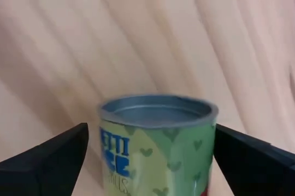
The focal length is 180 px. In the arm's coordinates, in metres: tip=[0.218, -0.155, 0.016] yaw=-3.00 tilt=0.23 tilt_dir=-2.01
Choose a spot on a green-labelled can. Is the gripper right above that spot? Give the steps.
Green-labelled can: at (158, 142)
Where the gripper would land: (150, 129)
Offset right in the picture ≈ -0.006 m (measured in the arm's xy plane; from this camera angle, the point appears right of the landing spot)
Offset up in the picture ≈ 0.008 m (measured in the arm's xy plane; from this camera angle, the point appears below the landing spot)
Picture right, in the arm's axes = (cos(yaw), sin(yaw)) = (cos(-3.00), sin(-3.00)) = (-0.990, -0.141)
Picture up, in the arm's axes = (-sin(yaw), cos(yaw)) = (0.141, -0.990)
Move = offset right × picture right + offset up × picture up = -0.006 × (-0.990, -0.141) + 0.008 × (0.141, -0.990) = (0.007, -0.007) m
Goal = tip + move = (0.218, -0.155) + (0.007, -0.007) = (0.225, -0.162) m
Distance to move = √(0.007² + (-0.007)²) = 0.010 m
Lined up (within 0.02 m)? 0.010 < 0.02, so yes
